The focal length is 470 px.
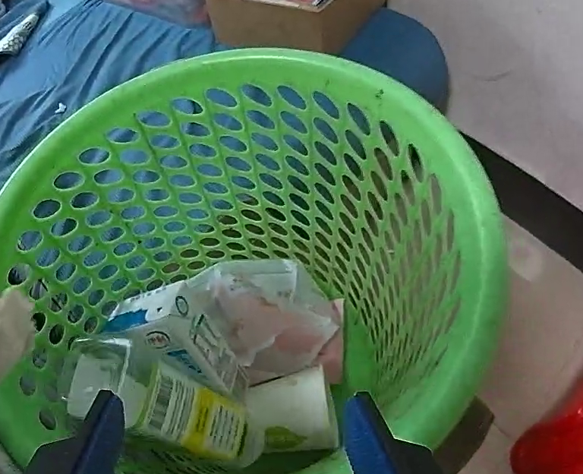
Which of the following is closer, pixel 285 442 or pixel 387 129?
pixel 387 129

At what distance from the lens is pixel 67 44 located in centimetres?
81.7

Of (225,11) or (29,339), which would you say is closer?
(29,339)

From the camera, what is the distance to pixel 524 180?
2.764ft

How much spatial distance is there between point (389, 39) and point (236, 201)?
1.663ft

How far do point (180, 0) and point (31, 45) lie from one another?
1.226 ft

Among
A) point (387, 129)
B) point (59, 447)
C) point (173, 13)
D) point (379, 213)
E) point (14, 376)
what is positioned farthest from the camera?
point (173, 13)

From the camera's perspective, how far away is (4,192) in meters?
0.23

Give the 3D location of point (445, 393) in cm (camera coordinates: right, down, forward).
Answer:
(5.8, 5.6, 15.9)

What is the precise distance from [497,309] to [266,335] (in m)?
0.23

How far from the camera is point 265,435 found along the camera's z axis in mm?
325

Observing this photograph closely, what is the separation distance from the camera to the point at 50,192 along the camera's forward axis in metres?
0.26

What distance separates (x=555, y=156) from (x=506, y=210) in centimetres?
20.6

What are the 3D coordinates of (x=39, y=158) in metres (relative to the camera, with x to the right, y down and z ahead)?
(-0.148, -0.050, 0.248)

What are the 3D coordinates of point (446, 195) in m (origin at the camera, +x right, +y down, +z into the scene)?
(0.078, -0.022, 0.226)

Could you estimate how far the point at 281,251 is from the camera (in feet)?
1.37

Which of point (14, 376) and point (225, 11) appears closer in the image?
point (14, 376)

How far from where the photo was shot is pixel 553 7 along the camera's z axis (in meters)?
0.56

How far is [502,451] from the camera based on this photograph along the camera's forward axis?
69.6cm

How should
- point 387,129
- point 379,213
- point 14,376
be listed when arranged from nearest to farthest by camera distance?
point 14,376 < point 387,129 < point 379,213

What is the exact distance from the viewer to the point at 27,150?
662 millimetres

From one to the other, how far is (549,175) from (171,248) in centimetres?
73.1

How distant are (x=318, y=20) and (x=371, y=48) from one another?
0.417 feet
